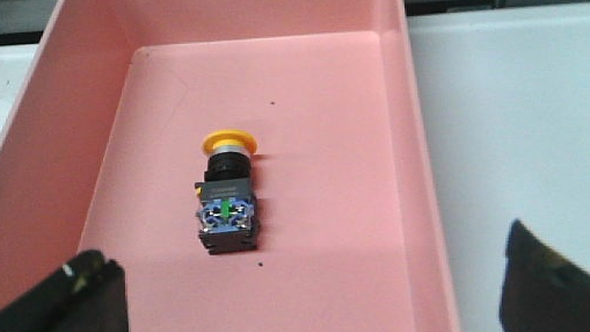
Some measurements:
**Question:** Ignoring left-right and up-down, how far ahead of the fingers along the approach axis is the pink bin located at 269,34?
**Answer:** 392 millimeters

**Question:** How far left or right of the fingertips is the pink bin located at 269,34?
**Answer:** left by 30 millimeters

